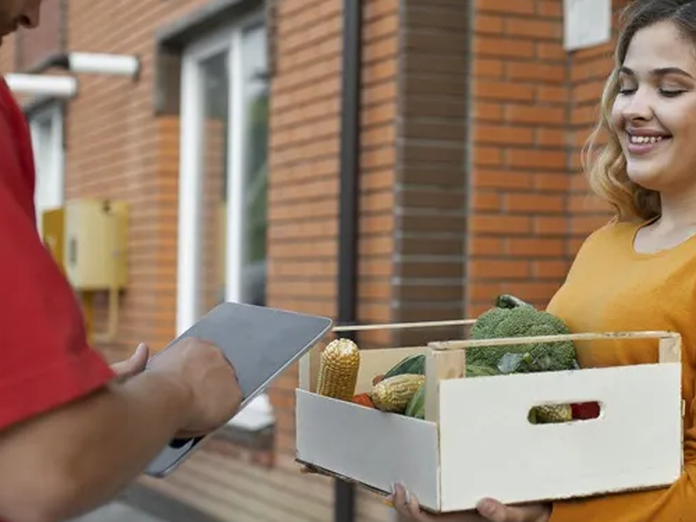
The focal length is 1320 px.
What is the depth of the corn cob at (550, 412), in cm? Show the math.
Edge pixels: (528, 415), (572, 412)
Physical span: about 6.5 cm
Span in the image = sqrt((572 - 528)^2 + (415 - 412)^2) = 44 px
Depth = focal length * physical span / span in the image = 1320 * 6.5 / 44 = 195.0 cm
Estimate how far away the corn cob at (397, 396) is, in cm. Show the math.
Edge pixels: (371, 400), (425, 378)
Physical span: about 8.8 cm
Span in the image = sqrt((425 - 371)^2 + (400 - 378)^2) = 58 px
Depth = focal length * physical span / span in the image = 1320 * 8.8 / 58 = 200.3 cm
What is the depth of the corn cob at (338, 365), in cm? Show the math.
Edge pixels: (344, 337), (333, 398)
Physical span: about 10.1 cm
Span in the image = sqrt((344 - 333)^2 + (398 - 337)^2) = 62 px
Depth = focal length * physical span / span in the image = 1320 * 10.1 / 62 = 215.0 cm
